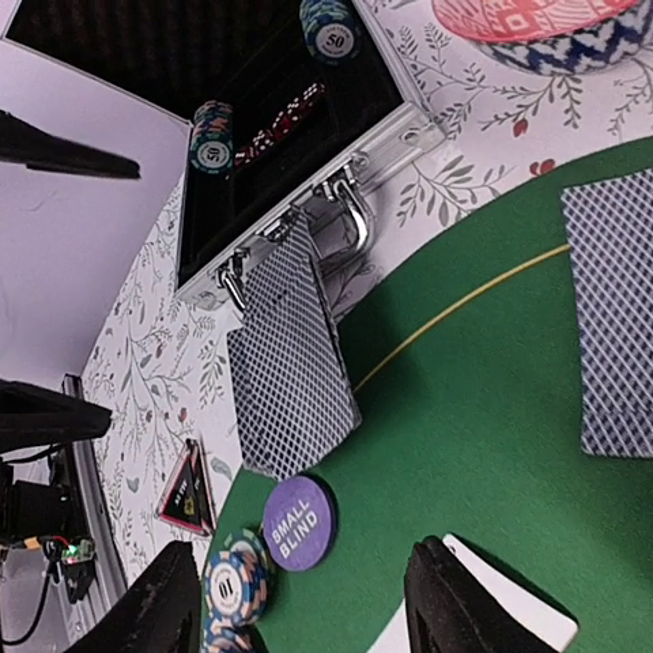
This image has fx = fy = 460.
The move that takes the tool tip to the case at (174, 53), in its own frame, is 10.8 centimetres left, 15.3 centimetres up and 36.3 centimetres forward.
